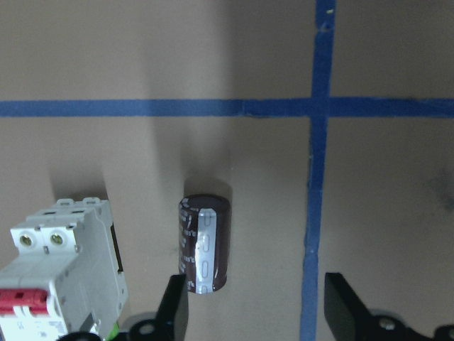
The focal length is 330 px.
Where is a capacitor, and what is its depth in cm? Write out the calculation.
Pixel: (203, 212)
Opposite edges: (204, 194), (204, 293)
Span in the image = 293 - 194 = 99 px
Real span: about 5.7 cm
Depth = focal length * real span / span in the image = 330 * 5.7 / 99 = 19.0 cm
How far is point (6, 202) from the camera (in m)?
0.215
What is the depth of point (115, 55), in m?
0.182
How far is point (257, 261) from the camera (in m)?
0.213
